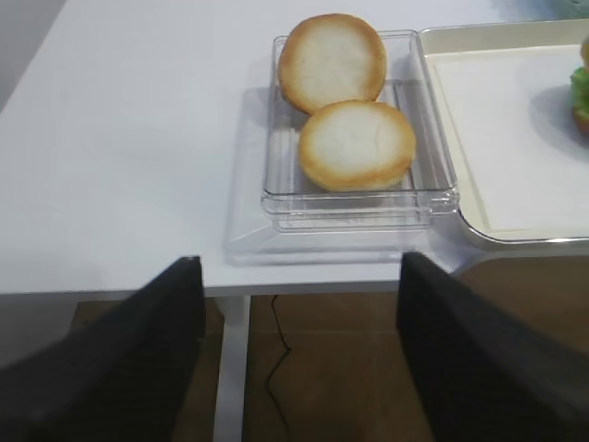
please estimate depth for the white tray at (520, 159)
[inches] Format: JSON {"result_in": 14.9}
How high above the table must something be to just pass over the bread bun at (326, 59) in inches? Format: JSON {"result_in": 2.7}
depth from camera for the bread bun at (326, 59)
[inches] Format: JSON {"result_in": 15.8}
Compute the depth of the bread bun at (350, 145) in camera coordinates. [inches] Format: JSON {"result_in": 14.0}
